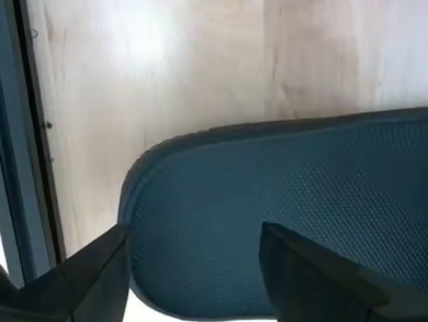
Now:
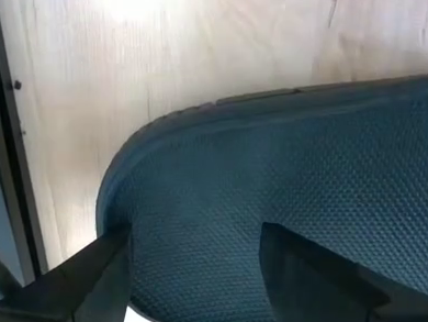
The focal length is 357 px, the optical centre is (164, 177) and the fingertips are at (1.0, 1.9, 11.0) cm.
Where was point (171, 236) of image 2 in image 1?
[174, 235]
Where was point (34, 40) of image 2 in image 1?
[62, 94]
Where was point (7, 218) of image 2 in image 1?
[41, 226]
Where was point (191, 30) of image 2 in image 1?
[173, 84]
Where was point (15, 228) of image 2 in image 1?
[45, 234]
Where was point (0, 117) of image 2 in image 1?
[36, 147]
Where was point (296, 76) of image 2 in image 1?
[254, 113]
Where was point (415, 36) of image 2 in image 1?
[335, 85]
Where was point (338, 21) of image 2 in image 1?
[279, 75]
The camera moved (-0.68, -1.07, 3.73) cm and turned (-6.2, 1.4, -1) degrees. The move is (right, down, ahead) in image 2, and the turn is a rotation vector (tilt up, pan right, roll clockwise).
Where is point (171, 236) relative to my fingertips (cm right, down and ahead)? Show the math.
In image 1: (174, 235)
Lens distortion: small
Without the rotation = (174, 235) rotated by (6.2, -1.4, 1) degrees = (165, 196)
Disparity in y = 196 − 236 = -40 px
Pixels from centre = 196 − 177 = 19 px
Depth = (focal length × move down − pixels from centre × move ahead) ÷ disparity = (357 × (-1.07) − 19 × 3.73) ÷ (-40) = (-381.99 − 70.87) ÷ (-40) = -452.86 ÷ (-40) = 11.3 cm
Right of the camera = (x − centre x) × depth ÷ focal length = (171 − 164) × 11.3 ÷ 357 = 0.2 cm
Down from the camera = (y − centre y) × depth ÷ focal length = (236 − 177) × 11.3 ÷ 357 = 1.9 cm
From the fingertips = (right, down, depth) − fingertips = (0.2, 1.9, 11.3) − (1.0, 1.9, 11.0) = (-0.8, 0.0, 0.3) cm
Between the fingers? yes
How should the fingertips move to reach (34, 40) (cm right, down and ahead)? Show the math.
In image 1: (62, 94)
Lens distortion: small
Without the rotation = (62, 94) rotated by (6.2, -1.4, 1) degrees = (51, 49)
Disparity in x = 51 − 34 = 17 px
Pixels from centre = 51 − 164 = -113 px
Depth = (focal length × move right − pixels from centre × move ahead) ÷ disparity = (357 × (-0.68) − (-113) × 3.73) ÷ 17 = (-242.76 − (-421.49)) ÷ 17 = 178.73 ÷ 17 = 10.5 cm
Right of the camera = (x − centre x) × depth ÷ focal length = (34 − 164) × 10.5 ÷ 357 = -3.8 cm
Down from the camera = (y − centre y) × depth ÷ focal length = (40 − 177) × 10.5 ÷ 357 = -4.0 cm
From the fingertips = (right, down, depth) − fingertips = (-3.8, -4.0, 10.5) − (1.0, 1.9, 11.0) = (-4.8, -5.9, -0.5) cm
Between the fingers? no
